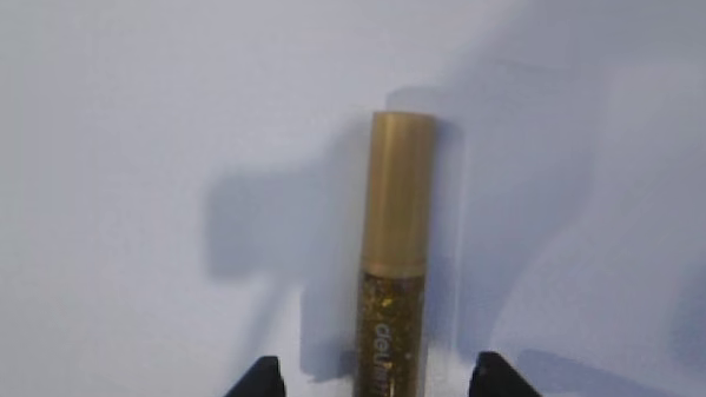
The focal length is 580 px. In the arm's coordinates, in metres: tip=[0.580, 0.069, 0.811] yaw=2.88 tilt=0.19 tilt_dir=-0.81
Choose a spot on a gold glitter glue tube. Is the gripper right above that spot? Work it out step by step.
Gold glitter glue tube: pixel (396, 224)
Going straight down, the gripper lands at: (373, 371)
Offset right in the image ~ 0.004 m
Offset up in the image ~ 0.031 m
Image right, in the arm's axes = (cos(yaw), sin(yaw)) = (cos(2.88), sin(2.88)) = (-0.966, 0.259)
Image up, in the arm's axes = (-sin(yaw), cos(yaw)) = (-0.259, -0.966)
Move = offset right * image right + offset up * image up = 0.004 * (-0.966, 0.259) + 0.031 * (-0.259, -0.966) = (-0.012, -0.029) m
Goal = tip + move = (0.580, 0.069) + (-0.012, -0.029) = (0.568, 0.040) m
Distance to move = sqrt((-0.012)**2 + (-0.029)**2) = 0.031 m
Lined up (within 0.02 m)? 0.031 >= 0.02, so no
